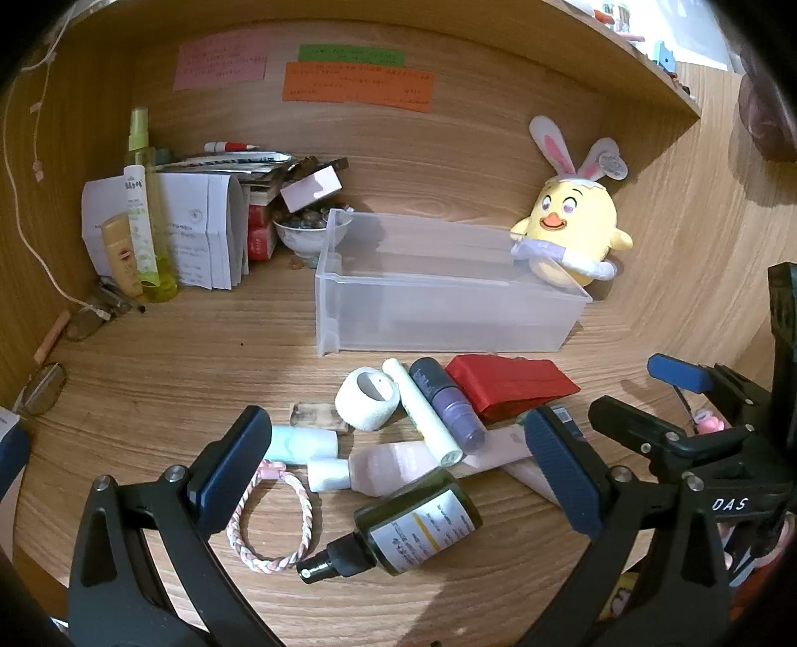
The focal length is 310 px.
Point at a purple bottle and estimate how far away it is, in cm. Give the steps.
Position in the image: (427, 374)
Edges: (436, 412), (463, 394)
Size in pixels = sqrt((463 - 436)^2 + (412 - 394)^2) = 32 px
Actual size ≈ 2.1 cm
Distance from the camera = focal length * actual size / size in pixels = 310 * 2.1 / 32 = 20.3 cm
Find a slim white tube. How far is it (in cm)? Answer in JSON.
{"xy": [444, 448], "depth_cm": 15.6}
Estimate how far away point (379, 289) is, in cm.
22.1
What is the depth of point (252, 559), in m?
0.114
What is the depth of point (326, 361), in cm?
24.8
